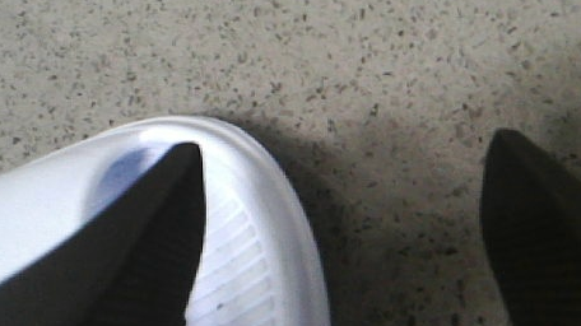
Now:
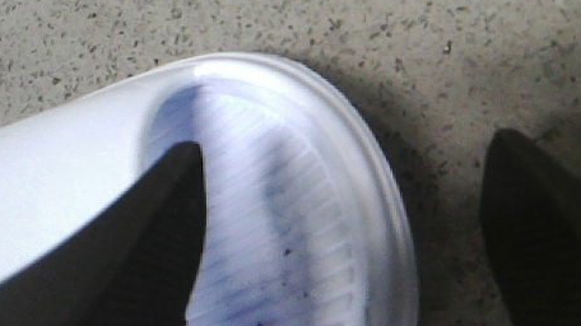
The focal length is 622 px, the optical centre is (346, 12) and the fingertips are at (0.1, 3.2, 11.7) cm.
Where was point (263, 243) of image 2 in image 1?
[200, 297]
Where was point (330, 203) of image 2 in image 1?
[258, 259]
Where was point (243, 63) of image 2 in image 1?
[185, 127]
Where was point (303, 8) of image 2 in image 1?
[248, 71]
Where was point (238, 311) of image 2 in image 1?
out of view
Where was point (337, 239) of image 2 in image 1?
[263, 292]
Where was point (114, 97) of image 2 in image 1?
[66, 159]
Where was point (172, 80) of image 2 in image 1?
[119, 145]
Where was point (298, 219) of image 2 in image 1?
[230, 275]
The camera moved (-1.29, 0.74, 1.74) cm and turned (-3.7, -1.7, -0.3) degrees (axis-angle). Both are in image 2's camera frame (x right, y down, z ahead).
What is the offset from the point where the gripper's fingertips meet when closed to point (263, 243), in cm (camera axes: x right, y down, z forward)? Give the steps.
In image 1: (200, 297)
Lens distortion: small
With the camera's turn undone = (200, 297) rotated by (3.7, 1.7, 0.3) degrees = (222, 247)
Shift in x = 222 - 263 = -41 px
Pixels from centre = 222 - 346 = -124 px
Depth = (focal length * move right - pixels from centre * move ahead) / shift = (622 * (-1.29) - (-124) * 1.74) / (-41) = (-802.38 - (-215.76)) / (-41) = -586.62 / (-41) = 14.3 cm
Right of the camera = (x - centre x) * depth / focal length = (263 - 346) * 14.3 / 622 = -1.9 cm
Down from the camera = (y - centre y) * depth / focal length = (243 - 12) * 14.3 / 622 = 5.3 cm
From the fingertips = (right, down, depth) - fingertips = (-1.9, 5.3, 14.3) - (0.1, 3.2, 11.7) = (-2.0, 2.1, 2.6) cm
Between the fingers? no
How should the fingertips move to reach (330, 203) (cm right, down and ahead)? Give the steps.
In image 1: (258, 259)
Lens distortion: small
With the camera's turn undone = (258, 259) rotated by (3.7, 1.7, 0.3) degrees = (277, 212)
Shift in x = 277 - 330 = -53 px
Pixels from centre = 277 - 346 = -69 px
Depth = (focal length * move right - pixels from centre * move ahead) / shift = (622 * (-1.29) - (-69) * 1.74) / (-53) = (-802.38 - (-120.06)) / (-53) = -682.32 / (-53) = 12.9 cm
Right of the camera = (x - centre x) * depth / focal length = (330 - 346) * 12.9 / 622 = -0.3 cm
Down from the camera = (y - centre y) * depth / focal length = (203 - 12) * 12.9 / 622 = 4.0 cm
From the fingertips = (right, down, depth) - fingertips = (-0.3, 4.0, 12.9) - (0.1, 3.2, 11.7) = (-0.4, 0.8, 1.2) cm
Between the fingers? maybe
